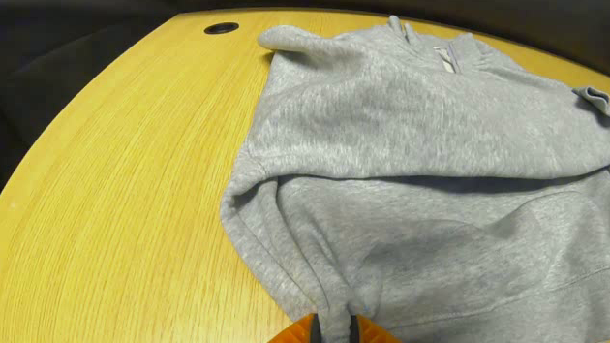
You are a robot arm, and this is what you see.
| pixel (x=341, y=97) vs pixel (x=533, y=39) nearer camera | pixel (x=341, y=97) |
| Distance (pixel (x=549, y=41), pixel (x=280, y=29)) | 56.5 cm |
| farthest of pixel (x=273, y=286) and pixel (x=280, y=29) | pixel (x=280, y=29) |
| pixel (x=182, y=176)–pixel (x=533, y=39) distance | 66.4 cm |
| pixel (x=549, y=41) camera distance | 43.4 cm |
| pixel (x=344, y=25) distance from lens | 42.0 cm |
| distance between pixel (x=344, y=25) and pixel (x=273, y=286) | 42.5 cm |
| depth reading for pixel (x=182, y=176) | 20.5 cm |
